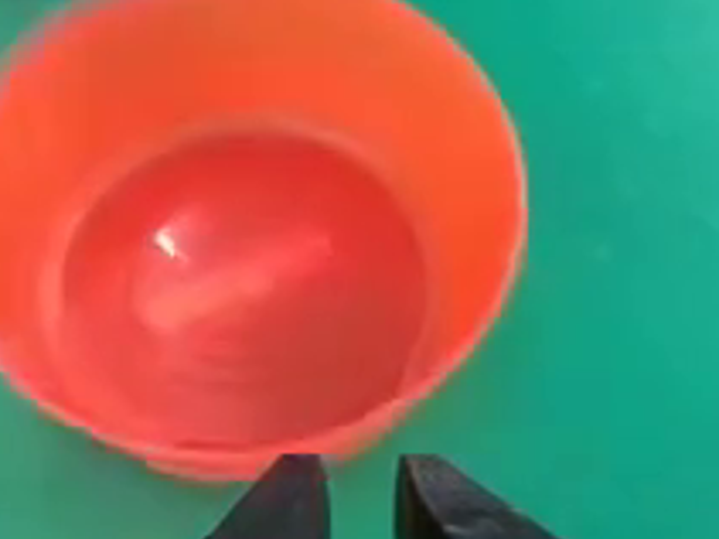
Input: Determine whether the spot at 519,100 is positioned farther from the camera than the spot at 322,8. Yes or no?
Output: yes
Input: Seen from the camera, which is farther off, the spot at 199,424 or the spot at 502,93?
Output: spot at 502,93
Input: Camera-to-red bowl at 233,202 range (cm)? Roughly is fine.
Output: 25
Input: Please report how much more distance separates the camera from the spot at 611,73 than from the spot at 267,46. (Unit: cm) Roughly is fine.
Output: 4
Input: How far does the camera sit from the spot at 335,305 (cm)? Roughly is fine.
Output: 24
